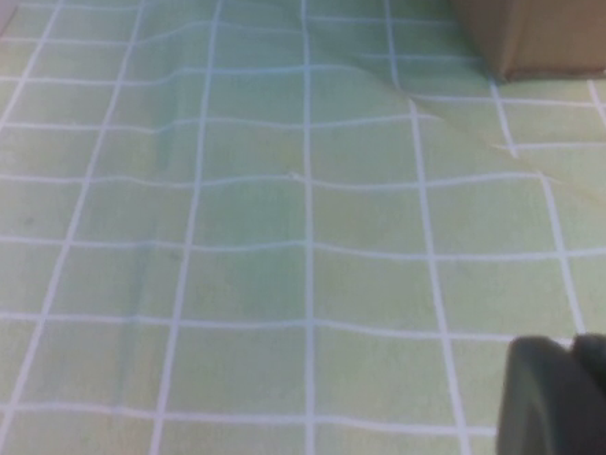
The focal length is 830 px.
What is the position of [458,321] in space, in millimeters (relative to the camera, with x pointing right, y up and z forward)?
(53, -32, 288)

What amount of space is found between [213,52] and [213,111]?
54 millimetres

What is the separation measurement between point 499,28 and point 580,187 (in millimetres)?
93

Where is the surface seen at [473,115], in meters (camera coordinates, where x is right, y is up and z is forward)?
(0.078, 0.051, 0.387)

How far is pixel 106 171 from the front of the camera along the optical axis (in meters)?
0.351

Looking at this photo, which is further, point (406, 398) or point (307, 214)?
point (307, 214)

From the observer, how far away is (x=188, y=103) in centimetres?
38.9

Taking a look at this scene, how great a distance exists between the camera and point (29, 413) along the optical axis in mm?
257

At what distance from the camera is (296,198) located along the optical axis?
1.109ft

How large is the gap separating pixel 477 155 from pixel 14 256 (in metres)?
0.196

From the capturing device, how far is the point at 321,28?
1.457 feet

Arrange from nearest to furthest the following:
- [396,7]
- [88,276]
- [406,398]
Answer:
[406,398]
[88,276]
[396,7]

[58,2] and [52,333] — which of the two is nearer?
[52,333]

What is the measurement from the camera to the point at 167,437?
0.250m

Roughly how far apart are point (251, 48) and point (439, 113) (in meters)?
0.104

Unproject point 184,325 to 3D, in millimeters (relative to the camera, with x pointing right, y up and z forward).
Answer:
(-41, -34, 285)

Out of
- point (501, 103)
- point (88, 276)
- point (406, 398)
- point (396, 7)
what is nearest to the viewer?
point (406, 398)

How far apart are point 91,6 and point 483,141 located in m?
0.237

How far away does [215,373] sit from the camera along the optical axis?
270 millimetres

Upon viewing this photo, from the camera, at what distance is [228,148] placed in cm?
36.1

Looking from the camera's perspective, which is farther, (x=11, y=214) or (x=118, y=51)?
(x=118, y=51)

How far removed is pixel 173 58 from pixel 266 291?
17.2cm

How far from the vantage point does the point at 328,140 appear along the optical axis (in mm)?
367
